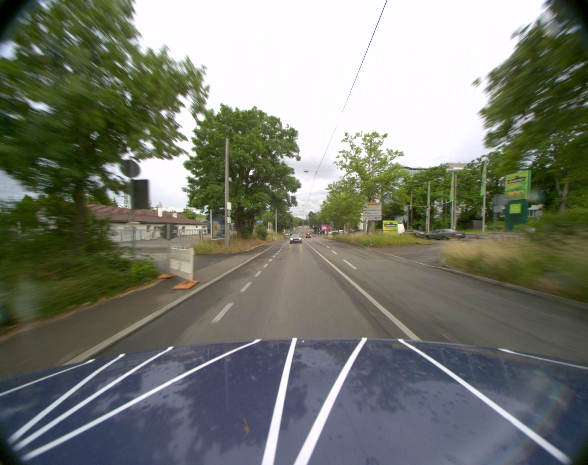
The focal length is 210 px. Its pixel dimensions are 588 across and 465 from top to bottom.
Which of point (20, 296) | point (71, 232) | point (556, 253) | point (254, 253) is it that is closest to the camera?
point (20, 296)

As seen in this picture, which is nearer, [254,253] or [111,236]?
[111,236]

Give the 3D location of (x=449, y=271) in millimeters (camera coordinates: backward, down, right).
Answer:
(-8072, 1416, 6041)

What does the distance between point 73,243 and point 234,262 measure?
21.2ft

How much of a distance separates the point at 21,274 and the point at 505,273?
1238 centimetres

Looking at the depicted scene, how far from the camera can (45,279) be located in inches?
191

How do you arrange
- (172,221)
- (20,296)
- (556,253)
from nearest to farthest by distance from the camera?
1. (20,296)
2. (556,253)
3. (172,221)

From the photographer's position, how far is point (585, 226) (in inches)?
263

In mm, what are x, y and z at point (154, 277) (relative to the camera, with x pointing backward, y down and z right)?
(-6934, 1443, -4723)

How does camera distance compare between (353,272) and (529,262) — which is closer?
(529,262)

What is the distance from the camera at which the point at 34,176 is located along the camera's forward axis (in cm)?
497

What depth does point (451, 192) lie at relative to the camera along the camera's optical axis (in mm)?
35495

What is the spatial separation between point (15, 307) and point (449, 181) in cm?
4825

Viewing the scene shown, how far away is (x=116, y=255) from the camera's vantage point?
7547mm

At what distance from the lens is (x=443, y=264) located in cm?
932

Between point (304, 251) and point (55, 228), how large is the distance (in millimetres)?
14089

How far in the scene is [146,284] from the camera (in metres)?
6.24

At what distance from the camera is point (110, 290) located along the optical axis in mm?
5251

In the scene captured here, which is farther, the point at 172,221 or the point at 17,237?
the point at 172,221

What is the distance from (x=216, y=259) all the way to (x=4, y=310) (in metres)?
9.99

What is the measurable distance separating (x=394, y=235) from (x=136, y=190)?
20.7m

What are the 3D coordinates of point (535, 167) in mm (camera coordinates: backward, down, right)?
(-38428, -12531, 44764)

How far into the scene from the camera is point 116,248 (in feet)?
23.2
